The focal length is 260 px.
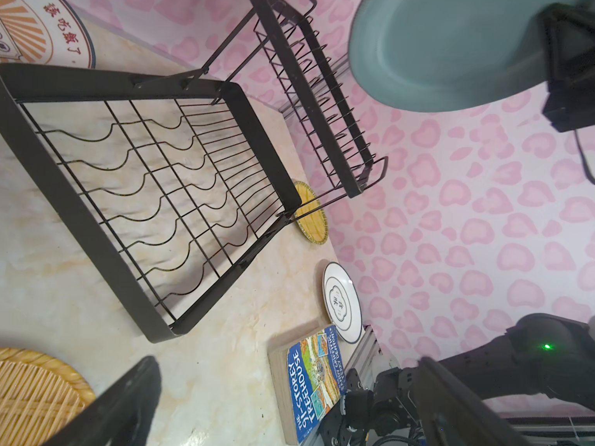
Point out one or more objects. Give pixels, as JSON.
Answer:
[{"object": "black wire dish rack", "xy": [78, 214]}]

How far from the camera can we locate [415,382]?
99 mm

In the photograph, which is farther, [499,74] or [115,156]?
[115,156]

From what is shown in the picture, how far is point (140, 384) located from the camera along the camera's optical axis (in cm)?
8.0

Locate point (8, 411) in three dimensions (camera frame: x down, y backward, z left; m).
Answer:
(0.136, -0.189, 0.222)

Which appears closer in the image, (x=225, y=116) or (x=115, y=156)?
(x=115, y=156)

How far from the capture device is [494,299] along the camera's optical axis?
0.706m

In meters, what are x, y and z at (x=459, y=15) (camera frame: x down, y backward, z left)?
(-0.182, -0.252, -0.151)

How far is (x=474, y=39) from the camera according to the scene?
0.890ft

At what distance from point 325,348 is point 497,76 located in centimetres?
48.9

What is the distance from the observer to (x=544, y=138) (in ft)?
2.080

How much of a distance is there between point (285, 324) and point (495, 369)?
33.4 centimetres

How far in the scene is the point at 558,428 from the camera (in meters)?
0.630

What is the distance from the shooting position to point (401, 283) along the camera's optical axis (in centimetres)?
80.6

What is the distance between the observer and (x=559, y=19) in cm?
24.1

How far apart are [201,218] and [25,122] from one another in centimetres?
22.1

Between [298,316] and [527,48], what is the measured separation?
1.652ft
